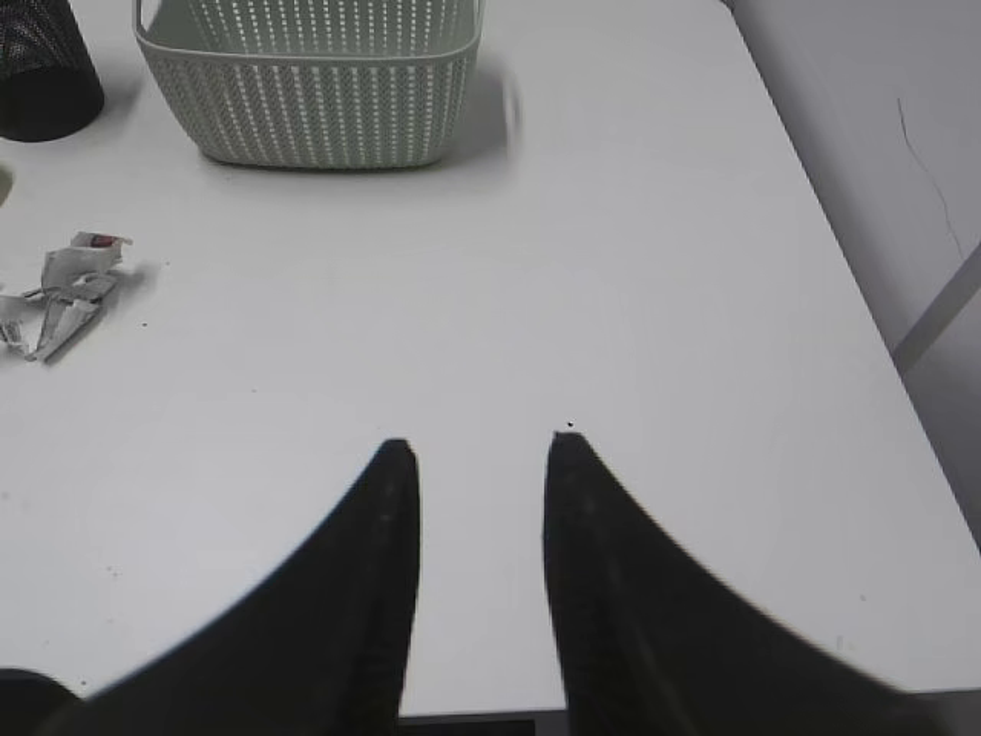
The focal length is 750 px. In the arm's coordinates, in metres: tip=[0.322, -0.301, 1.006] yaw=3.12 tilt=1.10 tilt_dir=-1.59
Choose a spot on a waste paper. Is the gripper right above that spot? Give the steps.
Waste paper: pixel (60, 292)
Spot straight below the gripper: below the image
Error right in the image ≈ -0.223 m
Error up in the image ≈ 0.223 m
Image right, in the arm's axes = (cos(yaw), sin(yaw)) = (cos(3.12), sin(3.12)) = (-1.000, 0.022)
Image up, in the arm's axes = (-sin(yaw), cos(yaw)) = (-0.022, -1.000)
Move = error right · image right + error up · image up = -0.223 · (-1.000, 0.022) + 0.223 · (-0.022, -1.000) = (0.218, -0.228) m
Target = tip + move = (0.322, -0.301) + (0.218, -0.228) = (0.540, -0.529) m
Distance to move = √(0.218² + (-0.228)²) = 0.315 m
Lined up (within 0.02 m)? 0.315 ≥ 0.02, so no
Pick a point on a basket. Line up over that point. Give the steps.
Basket: pixel (314, 86)
Spot straight below the gripper: below the image
Error right in the image ≈ -0.093 m
Error up in the image ≈ 0.335 m
Image right, in the arm's axes = (cos(yaw), sin(yaw)) = (cos(3.12), sin(3.12)) = (-1.000, 0.022)
Image up, in the arm's axes = (-sin(yaw), cos(yaw)) = (-0.022, -1.000)
Move = error right · image right + error up · image up = -0.093 · (-1.000, 0.022) + 0.335 · (-0.022, -1.000) = (0.086, -0.337) m
Target = tip + move = (0.322, -0.301) + (0.086, -0.337) = (0.408, -0.638) m
Distance to move = √(0.086² + (-0.337)²) = 0.348 m
Lined up to begin with (within 0.02 m)? 0.348 ≥ 0.02, so no
